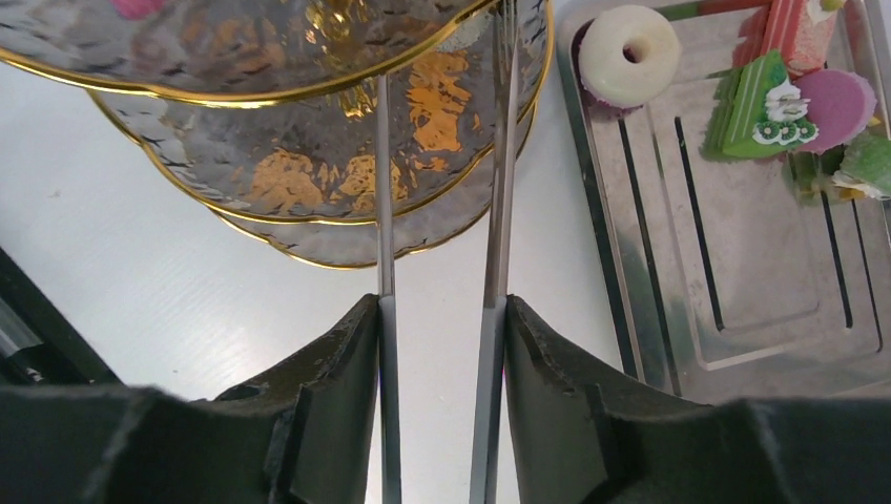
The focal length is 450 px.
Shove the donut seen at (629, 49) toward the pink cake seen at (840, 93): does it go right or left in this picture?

Right.

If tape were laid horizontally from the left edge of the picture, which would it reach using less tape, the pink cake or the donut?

The donut.

